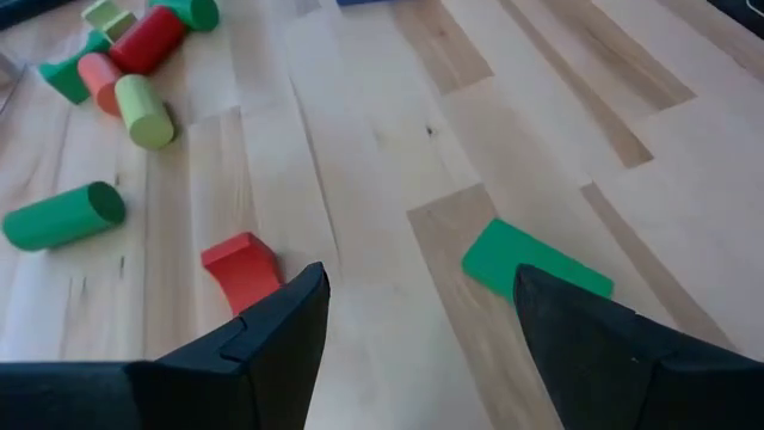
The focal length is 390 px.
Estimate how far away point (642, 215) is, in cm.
18.9
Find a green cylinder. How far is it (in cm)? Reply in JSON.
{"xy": [80, 213], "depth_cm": 24.2}
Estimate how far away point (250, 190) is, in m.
0.25
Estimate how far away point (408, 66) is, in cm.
27.7
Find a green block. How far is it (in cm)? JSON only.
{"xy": [505, 249], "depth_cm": 18.2}
